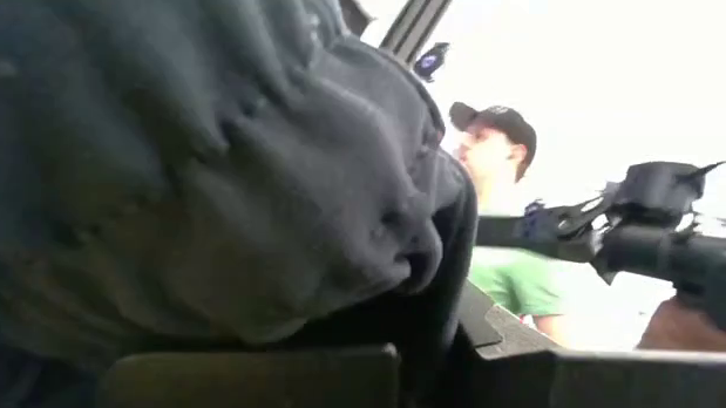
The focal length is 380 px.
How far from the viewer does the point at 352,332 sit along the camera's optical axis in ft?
0.208

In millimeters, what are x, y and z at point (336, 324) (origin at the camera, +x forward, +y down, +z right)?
(64, 20, -5)

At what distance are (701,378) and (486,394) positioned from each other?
0.074ft

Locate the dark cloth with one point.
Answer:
[219,171]

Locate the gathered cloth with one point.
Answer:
[372,240]

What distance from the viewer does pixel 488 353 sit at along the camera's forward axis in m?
0.056

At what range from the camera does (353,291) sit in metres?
0.060

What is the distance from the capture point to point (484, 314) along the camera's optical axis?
6.9 cm

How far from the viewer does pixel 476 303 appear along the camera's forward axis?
0.073 metres

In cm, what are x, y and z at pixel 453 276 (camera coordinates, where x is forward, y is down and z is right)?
(6.5, 1.2, 1.5)

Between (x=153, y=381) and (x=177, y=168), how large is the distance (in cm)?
2.9

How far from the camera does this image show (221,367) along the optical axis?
0.112 ft

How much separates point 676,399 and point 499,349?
0.024m

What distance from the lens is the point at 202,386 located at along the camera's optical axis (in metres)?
0.036

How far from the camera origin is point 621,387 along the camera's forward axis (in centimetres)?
3.5
